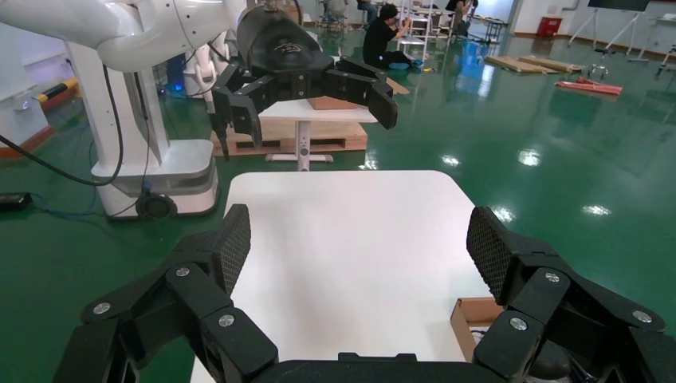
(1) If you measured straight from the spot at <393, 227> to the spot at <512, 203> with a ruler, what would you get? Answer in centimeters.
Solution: about 203.2 cm
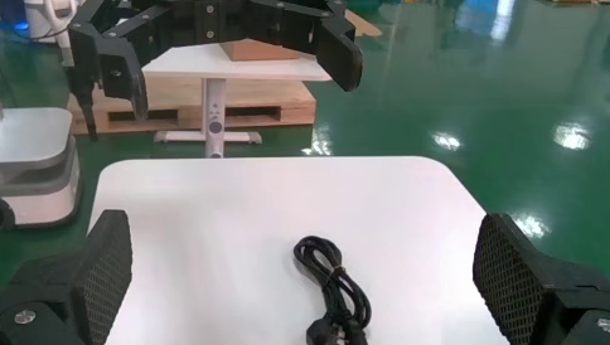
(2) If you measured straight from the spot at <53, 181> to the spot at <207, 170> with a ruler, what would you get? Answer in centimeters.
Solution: about 127.3 cm
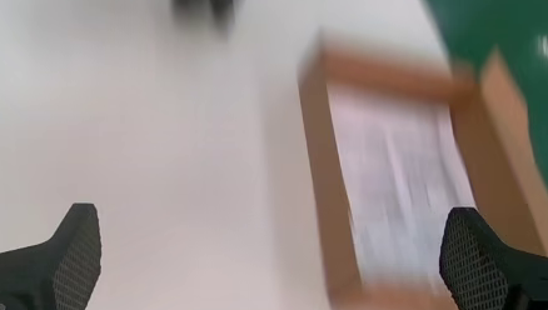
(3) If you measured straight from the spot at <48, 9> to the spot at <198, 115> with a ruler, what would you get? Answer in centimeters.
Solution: about 18.1 cm
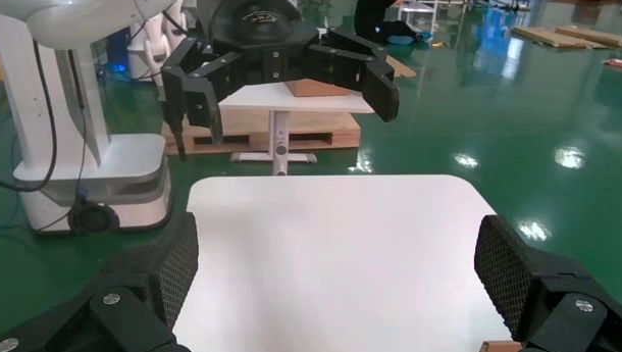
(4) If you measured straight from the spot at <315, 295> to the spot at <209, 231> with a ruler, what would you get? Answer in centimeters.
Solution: about 25.4 cm
